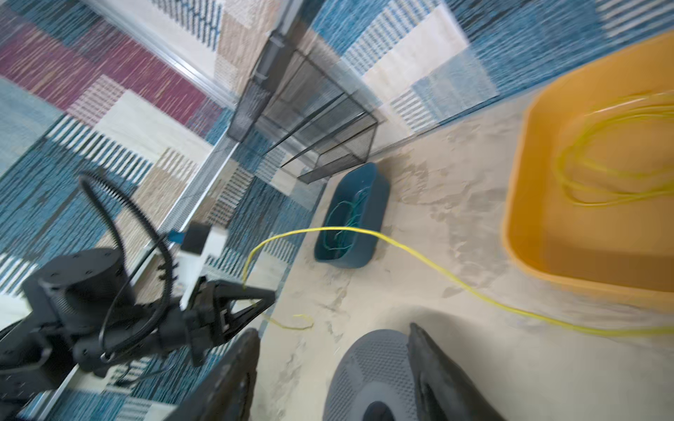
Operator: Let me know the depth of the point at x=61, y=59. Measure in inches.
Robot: Maybe 24.2 inches.
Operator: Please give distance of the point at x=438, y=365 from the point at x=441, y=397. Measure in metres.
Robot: Approximately 0.007 metres.
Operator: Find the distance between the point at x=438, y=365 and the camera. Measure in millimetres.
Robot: Its depth is about 72 millimetres.
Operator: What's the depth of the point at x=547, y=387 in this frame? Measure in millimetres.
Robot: It's roughly 223 millimetres from the lens.
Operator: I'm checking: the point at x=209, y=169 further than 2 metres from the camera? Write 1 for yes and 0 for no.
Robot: 0
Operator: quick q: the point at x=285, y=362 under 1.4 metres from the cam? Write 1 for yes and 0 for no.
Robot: 1
